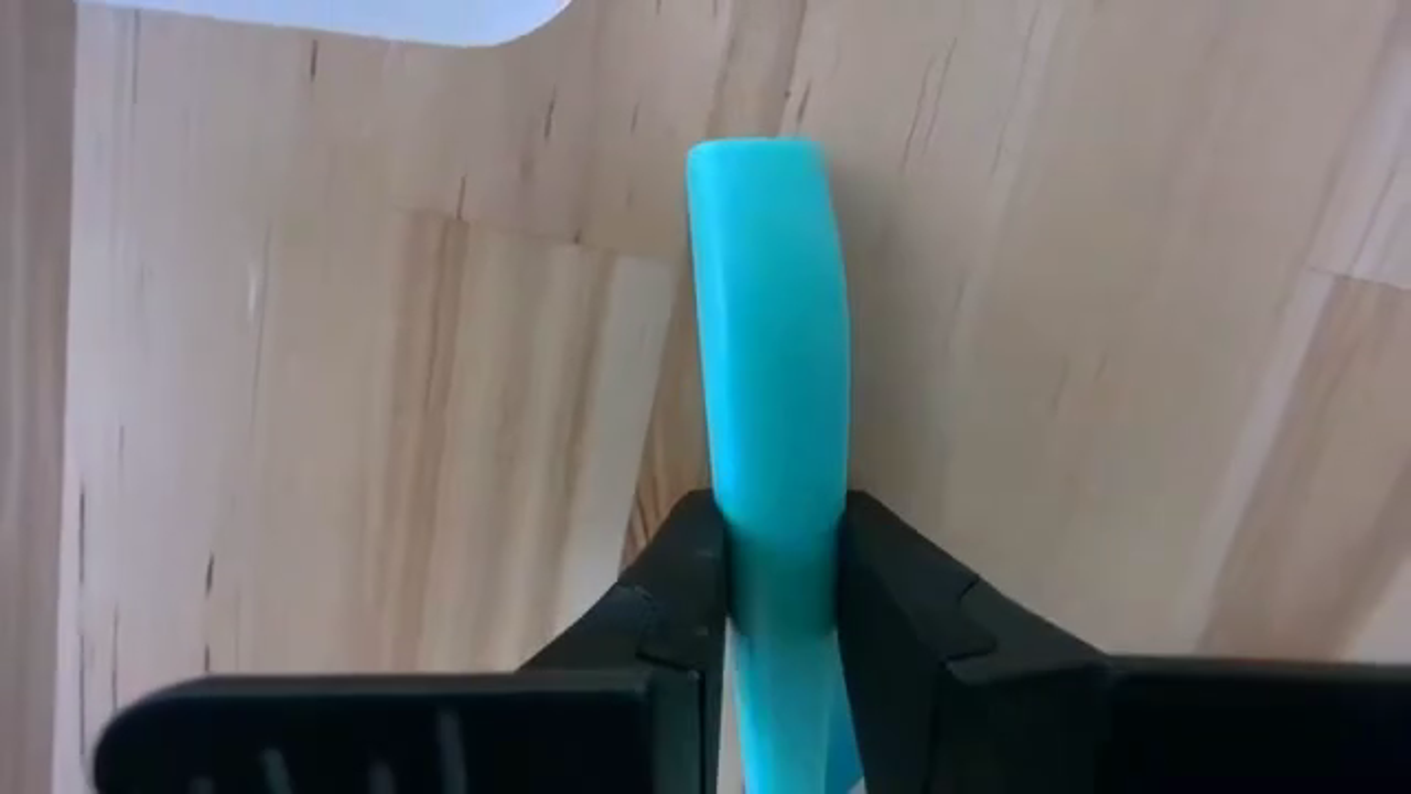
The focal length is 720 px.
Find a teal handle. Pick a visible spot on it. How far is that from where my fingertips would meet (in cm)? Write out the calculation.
Where the fingertips would meet: at (776, 527), depth ~ 11.0 cm
Teal handle: at (772, 285), depth ~ 8.2 cm
Ahead = object depth - fingertip depth = 8.2 - 11.0 = -2.8 cm
Right of the fingertips ~ -0.3 cm
Down from the fingertips ~ -3.2 cm
Distance = sqrt(ahead**2 + right**2 + down**2) = sqrt((-2.8)**2 + (-0.3)**2 + (-3.2)**2) = 4.3 cm
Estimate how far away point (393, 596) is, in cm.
10.7
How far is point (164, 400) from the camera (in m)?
0.101
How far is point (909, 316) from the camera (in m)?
0.096
